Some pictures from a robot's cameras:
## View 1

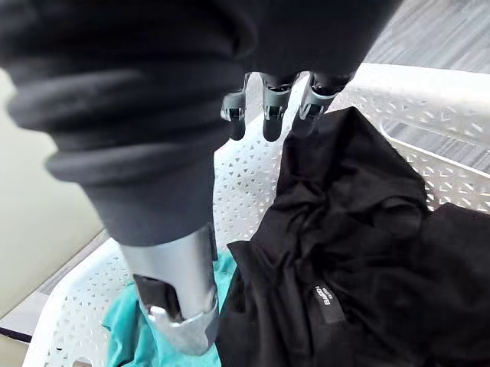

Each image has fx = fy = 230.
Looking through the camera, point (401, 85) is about 171mm away.
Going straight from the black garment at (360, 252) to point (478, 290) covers 64mm.
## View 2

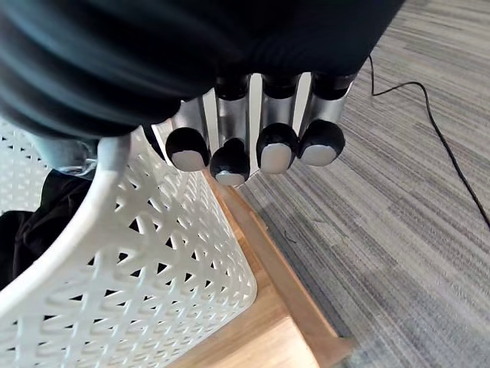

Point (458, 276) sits 459mm from the camera.
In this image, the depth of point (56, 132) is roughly 73mm.
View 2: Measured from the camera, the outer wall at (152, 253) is 117mm away.
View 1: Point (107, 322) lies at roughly 230mm from the camera.
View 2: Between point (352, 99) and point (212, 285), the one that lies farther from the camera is point (352, 99).
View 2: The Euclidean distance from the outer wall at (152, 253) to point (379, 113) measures 847mm.
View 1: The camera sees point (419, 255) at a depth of 153mm.
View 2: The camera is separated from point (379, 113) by 742mm.
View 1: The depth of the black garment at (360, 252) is 166mm.
